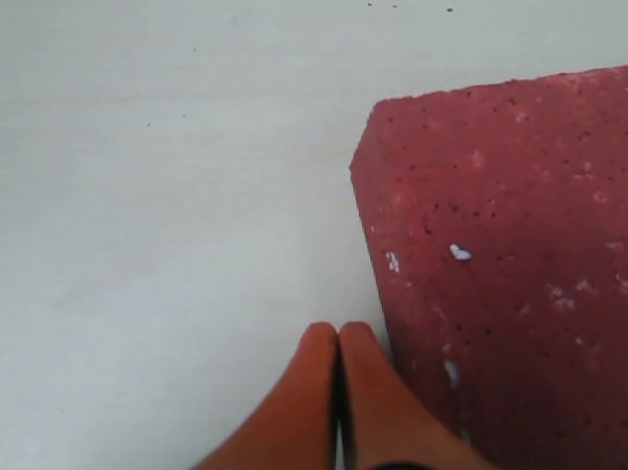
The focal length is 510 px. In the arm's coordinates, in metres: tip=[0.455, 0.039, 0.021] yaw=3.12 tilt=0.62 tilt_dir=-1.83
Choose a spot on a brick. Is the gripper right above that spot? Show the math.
Brick: pixel (522, 292)
Where the gripper would land: (318, 361)
Gap right in the picture: about 0.036 m
Gap up in the picture: about 0.015 m
Picture right, in the arm's axes = (cos(yaw), sin(yaw)) = (cos(3.12), sin(3.12)) = (-1.000, 0.022)
Picture up, in the arm's axes = (-sin(yaw), cos(yaw)) = (-0.022, -1.000)
Move = gap right * picture right + gap up * picture up = 0.036 * (-1.000, 0.022) + 0.015 * (-0.022, -1.000) = (-0.036, -0.014) m
Target = tip + move = (0.455, 0.039) + (-0.036, -0.014) = (0.419, 0.025) m
Distance to move = sqrt((-0.036)^2 + (-0.014)^2) = 0.039 m
Lined up (within 0.02 m)? 0.039 >= 0.02, so no
